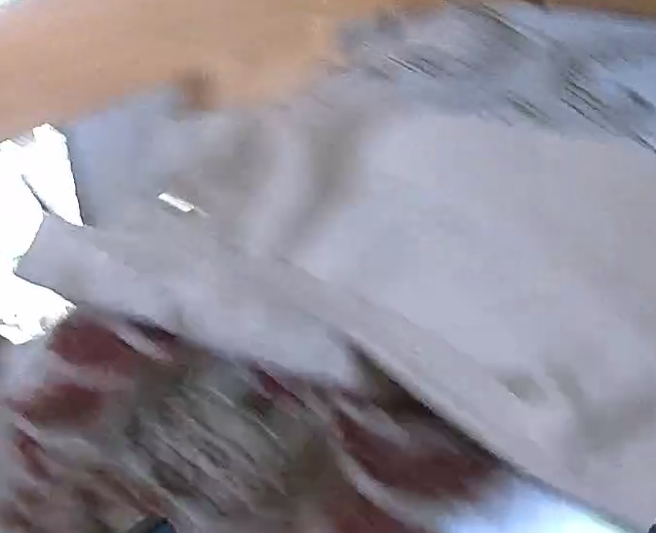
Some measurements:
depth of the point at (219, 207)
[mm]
288 millimeters.
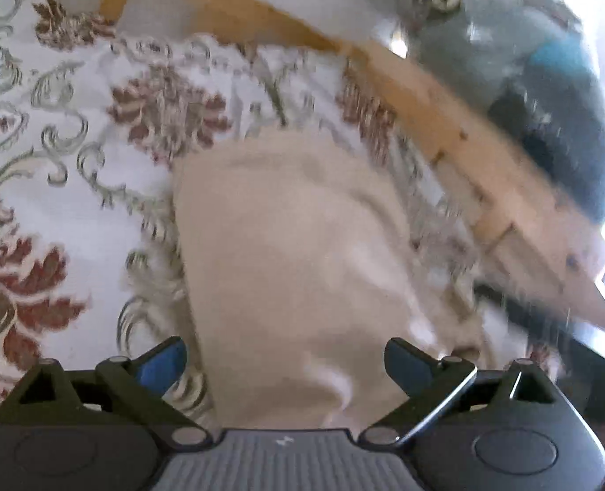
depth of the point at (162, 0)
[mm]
418 millimeters.
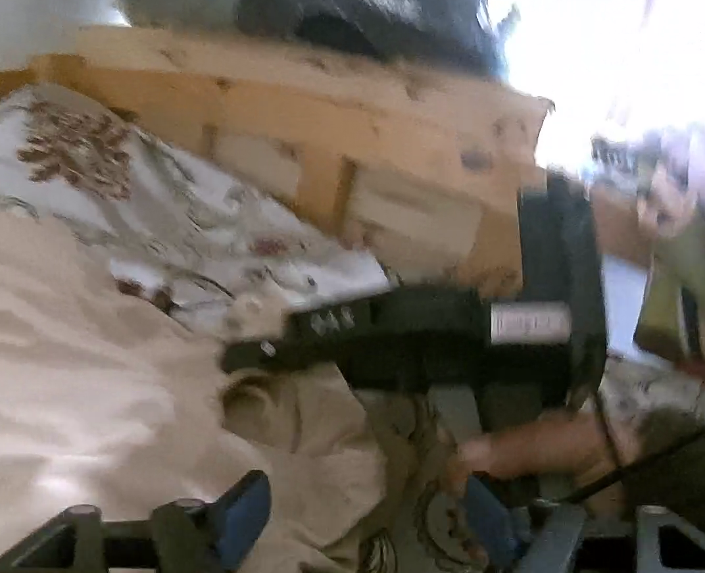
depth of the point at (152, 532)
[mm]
80 millimeters.
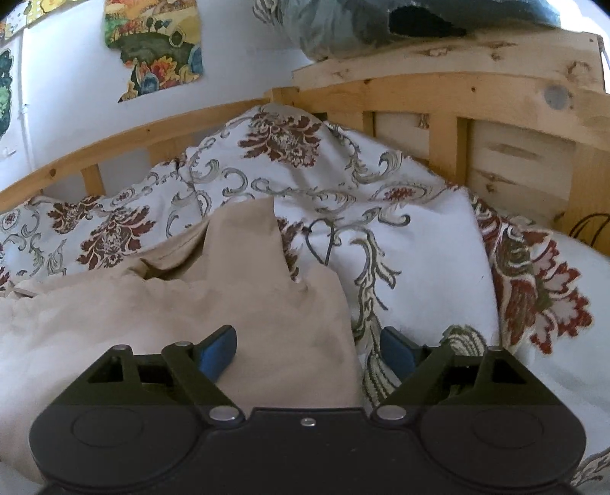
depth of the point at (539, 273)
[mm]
120 millimeters.
